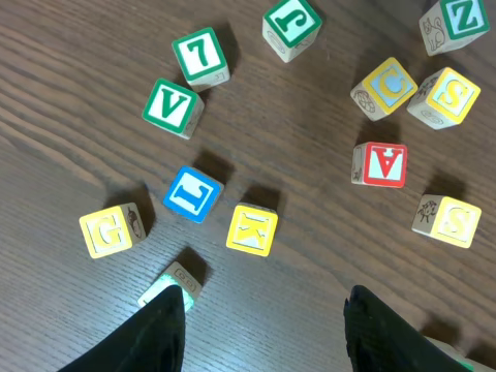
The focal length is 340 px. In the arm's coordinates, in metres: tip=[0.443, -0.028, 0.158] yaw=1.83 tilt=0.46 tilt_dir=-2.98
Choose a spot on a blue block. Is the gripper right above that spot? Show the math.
Blue block: pixel (194, 190)
Going straight down, the gripper lands at: (251, 236)
Error right in the picture ≈ -0.038 m
Error up in the picture ≈ 0.031 m
Picture right, in the arm's axes = (cos(yaw), sin(yaw)) = (cos(1.83), sin(1.83)) = (-0.256, 0.967)
Picture up, in the arm's axes = (-sin(yaw), cos(yaw)) = (-0.967, -0.256)
Move = error right × picture right + error up × picture up = -0.038 × (-0.256, 0.967) + 0.031 × (-0.967, -0.256) = (-0.020, -0.045) m
Goal = tip + move = (0.443, -0.028) + (-0.020, -0.045) = (0.423, -0.073) m
Distance to move = √((-0.020)² + (-0.045)²) = 0.049 m
Lined up (within 0.02 m)? 0.049 ≥ 0.02, so no
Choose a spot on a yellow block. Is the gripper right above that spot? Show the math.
Yellow block: pixel (254, 221)
Going straight down, the gripper lands at: (251, 236)
Error right in the picture ≈ 0.002 m
Error up in the picture ≈ 0.011 m
Picture right, in the arm's axes = (cos(yaw), sin(yaw)) = (cos(1.83), sin(1.83)) = (-0.256, 0.967)
Picture up, in the arm's axes = (-sin(yaw), cos(yaw)) = (-0.967, -0.256)
Move = error right × picture right + error up × picture up = 0.002 × (-0.256, 0.967) + 0.011 × (-0.967, -0.256) = (-0.011, -0.001) m
Goal = tip + move = (0.443, -0.028) + (-0.011, -0.001) = (0.432, -0.029) m
Distance to move = √((-0.011)² + (-0.001)²) = 0.011 m
Lined up (within 0.02 m)? 0.011 < 0.02, so yes
